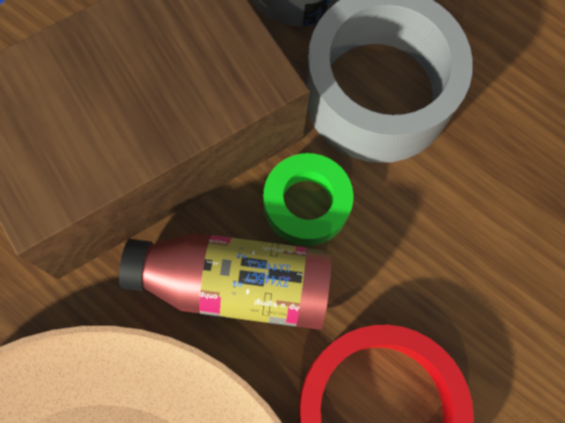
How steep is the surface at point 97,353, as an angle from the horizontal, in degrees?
30 deg
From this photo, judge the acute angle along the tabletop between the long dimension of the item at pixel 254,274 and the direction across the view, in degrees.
7 deg
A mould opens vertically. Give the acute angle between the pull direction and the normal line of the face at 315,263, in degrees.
28 deg
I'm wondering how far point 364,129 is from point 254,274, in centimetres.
11cm
